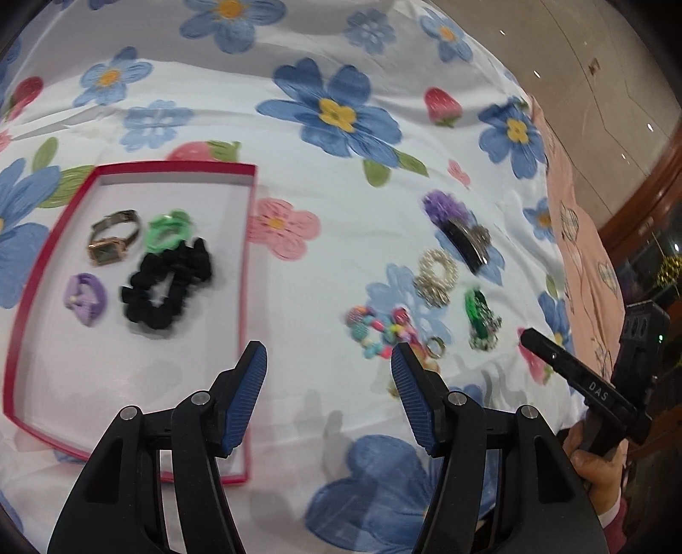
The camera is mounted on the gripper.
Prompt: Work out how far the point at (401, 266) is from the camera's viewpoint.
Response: Roughly 291 millimetres.

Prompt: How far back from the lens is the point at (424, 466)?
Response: Roughly 158 millimetres.

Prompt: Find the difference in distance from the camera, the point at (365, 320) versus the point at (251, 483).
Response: by 115 millimetres

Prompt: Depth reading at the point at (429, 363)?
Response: It's about 237 millimetres away.

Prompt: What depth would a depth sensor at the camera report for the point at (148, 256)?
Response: Depth: 176 millimetres.

